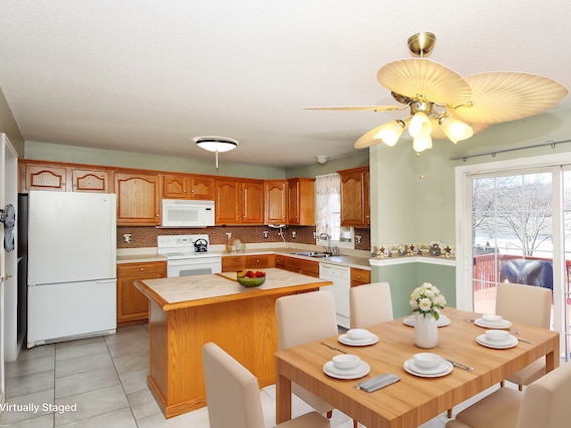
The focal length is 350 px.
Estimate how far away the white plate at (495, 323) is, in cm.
215.4
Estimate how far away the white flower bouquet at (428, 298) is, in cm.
180.2
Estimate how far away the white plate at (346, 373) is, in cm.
149.7
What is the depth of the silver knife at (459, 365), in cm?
157.1
